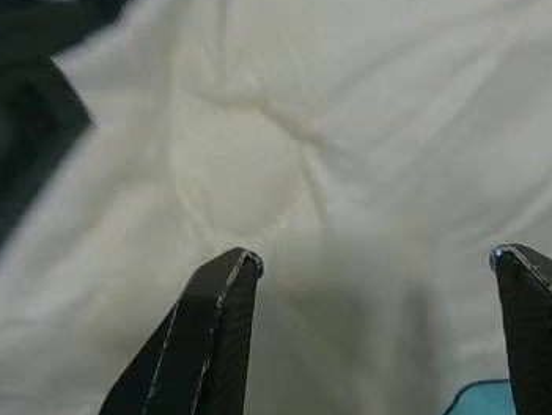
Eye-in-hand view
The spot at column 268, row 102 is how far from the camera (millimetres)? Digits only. 184
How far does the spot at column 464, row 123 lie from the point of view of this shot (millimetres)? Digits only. 179
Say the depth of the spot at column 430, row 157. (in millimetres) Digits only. 178
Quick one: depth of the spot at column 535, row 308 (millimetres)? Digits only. 90
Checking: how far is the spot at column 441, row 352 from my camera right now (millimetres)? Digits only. 179
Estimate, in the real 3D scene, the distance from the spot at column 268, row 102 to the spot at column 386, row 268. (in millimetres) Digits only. 58
